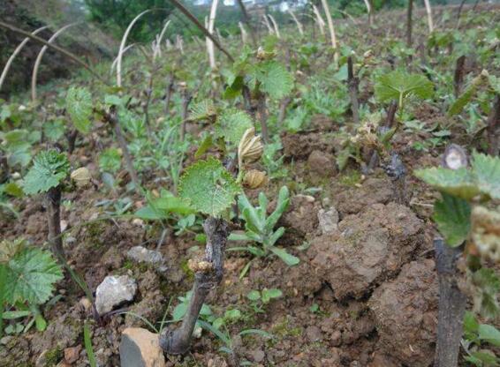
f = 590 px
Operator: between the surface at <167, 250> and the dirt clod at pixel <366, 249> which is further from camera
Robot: I'd go with the surface at <167, 250>.
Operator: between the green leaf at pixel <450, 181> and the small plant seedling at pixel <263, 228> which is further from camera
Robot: I'd go with the small plant seedling.
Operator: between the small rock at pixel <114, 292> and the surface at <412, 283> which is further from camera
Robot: I'd go with the small rock at pixel <114, 292>.
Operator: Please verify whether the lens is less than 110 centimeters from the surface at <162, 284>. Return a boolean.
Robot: true
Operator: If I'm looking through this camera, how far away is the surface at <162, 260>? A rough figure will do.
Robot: The depth is 59 centimeters.
